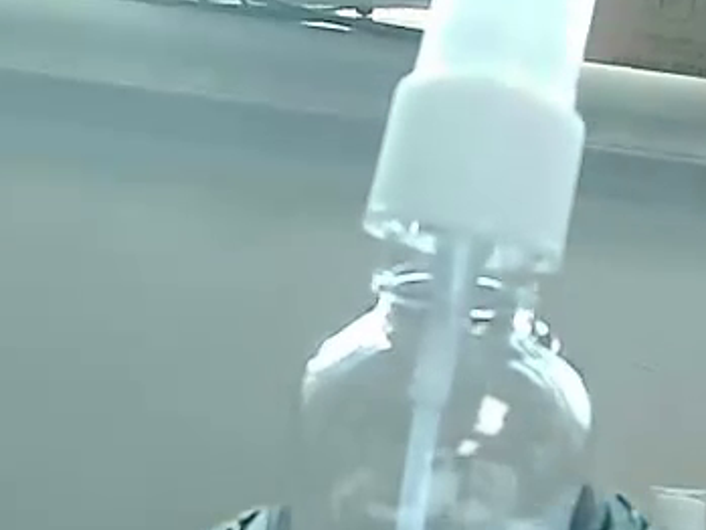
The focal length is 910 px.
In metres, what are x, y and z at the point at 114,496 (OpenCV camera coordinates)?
(-0.103, 0.101, 0.403)

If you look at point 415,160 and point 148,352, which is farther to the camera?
point 148,352

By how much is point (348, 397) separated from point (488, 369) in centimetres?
2.1

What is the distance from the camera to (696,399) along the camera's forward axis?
36.9 cm

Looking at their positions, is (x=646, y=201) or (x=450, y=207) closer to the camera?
(x=450, y=207)

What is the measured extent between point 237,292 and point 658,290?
17.5 centimetres

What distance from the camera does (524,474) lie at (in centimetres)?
12.7

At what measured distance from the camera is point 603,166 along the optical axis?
36.3 cm

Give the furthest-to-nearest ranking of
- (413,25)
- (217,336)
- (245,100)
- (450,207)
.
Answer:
1. (217,336)
2. (245,100)
3. (413,25)
4. (450,207)

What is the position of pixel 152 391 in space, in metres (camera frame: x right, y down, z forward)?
(-0.085, 0.054, 0.397)

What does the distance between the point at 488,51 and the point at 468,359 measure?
0.043 m

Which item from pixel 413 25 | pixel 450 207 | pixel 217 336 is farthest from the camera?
pixel 217 336

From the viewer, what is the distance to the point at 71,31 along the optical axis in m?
0.351

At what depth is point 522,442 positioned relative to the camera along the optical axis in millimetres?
127

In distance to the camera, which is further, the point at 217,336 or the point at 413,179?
the point at 217,336

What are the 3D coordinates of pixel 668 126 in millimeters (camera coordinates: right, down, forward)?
(116, -51, 332)

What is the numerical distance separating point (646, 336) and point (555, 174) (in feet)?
0.854

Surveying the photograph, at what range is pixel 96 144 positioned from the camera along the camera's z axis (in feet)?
1.270

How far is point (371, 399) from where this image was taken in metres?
0.132

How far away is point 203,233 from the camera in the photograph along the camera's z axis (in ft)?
1.268

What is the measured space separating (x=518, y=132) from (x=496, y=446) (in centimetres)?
4.4

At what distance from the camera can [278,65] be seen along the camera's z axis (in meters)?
0.341

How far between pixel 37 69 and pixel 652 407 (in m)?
0.275
